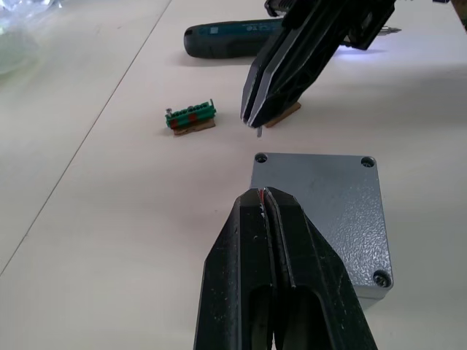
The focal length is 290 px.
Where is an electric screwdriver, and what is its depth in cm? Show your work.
Pixel: (233, 36)
Edges: (232, 22), (234, 57)
Apparent size = √((234 − 232)² + (57 − 22)²) = 35 px
Physical size ≈ 3.8 cm
Distance = focal length × physical size / apparent size = 290 × 3.8 / 35 = 31.5 cm
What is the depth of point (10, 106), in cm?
34.5
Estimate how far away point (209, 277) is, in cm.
6.1
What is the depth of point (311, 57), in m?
0.139
